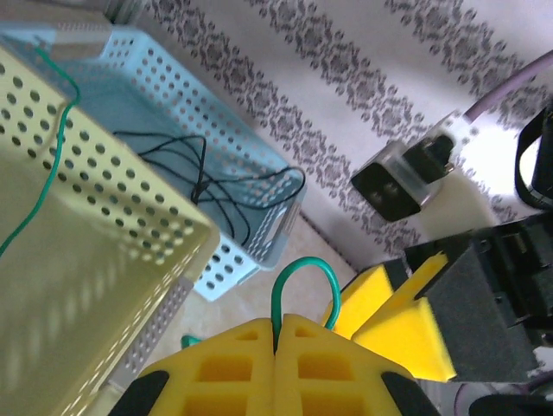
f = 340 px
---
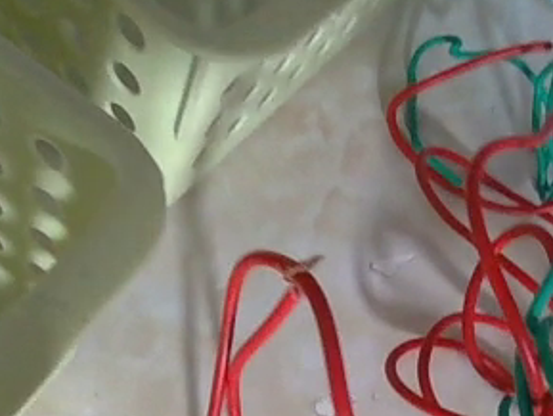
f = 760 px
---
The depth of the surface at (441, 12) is 0.305 m.
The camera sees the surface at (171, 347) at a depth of 0.203 m.
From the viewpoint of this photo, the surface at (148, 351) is 0.201 m away.
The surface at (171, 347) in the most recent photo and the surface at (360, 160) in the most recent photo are 0.093 m apart.
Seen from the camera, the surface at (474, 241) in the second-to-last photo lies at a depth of 0.155 m.
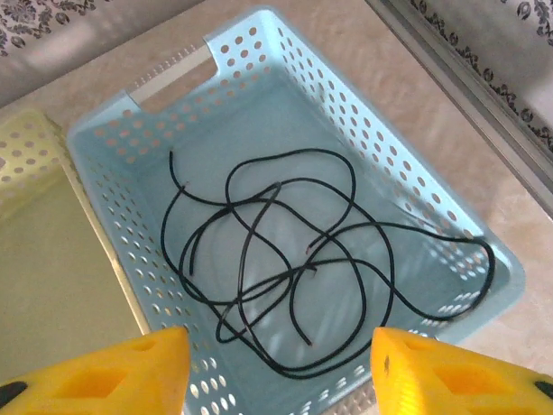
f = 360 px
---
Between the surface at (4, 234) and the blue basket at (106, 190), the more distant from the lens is the surface at (4, 234).
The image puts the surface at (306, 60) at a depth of 0.291 m.
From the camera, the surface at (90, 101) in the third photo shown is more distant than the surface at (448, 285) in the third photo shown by 0.148 m.
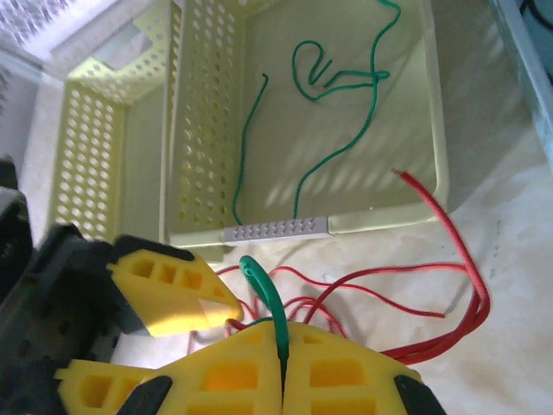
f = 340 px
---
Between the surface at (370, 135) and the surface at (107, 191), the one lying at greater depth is the surface at (107, 191).
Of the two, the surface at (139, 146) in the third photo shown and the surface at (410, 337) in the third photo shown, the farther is the surface at (139, 146) in the third photo shown.
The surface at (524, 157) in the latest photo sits 0.220 m from the camera.
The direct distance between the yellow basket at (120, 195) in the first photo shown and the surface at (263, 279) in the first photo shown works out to 0.197 m.
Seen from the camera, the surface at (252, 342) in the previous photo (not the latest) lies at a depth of 0.285 m.
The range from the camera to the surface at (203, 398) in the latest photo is 0.058 m.
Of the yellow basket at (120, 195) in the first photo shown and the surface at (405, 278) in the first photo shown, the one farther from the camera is the yellow basket at (120, 195) in the first photo shown.
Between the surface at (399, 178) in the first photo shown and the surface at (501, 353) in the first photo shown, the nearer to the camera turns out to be the surface at (501, 353) in the first photo shown.
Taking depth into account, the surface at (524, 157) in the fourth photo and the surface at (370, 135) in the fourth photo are 0.106 m apart.
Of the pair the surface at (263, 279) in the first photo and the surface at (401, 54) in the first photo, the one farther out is the surface at (401, 54) in the first photo.
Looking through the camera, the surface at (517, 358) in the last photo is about 0.201 m away.
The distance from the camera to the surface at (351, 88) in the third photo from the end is 0.269 m.
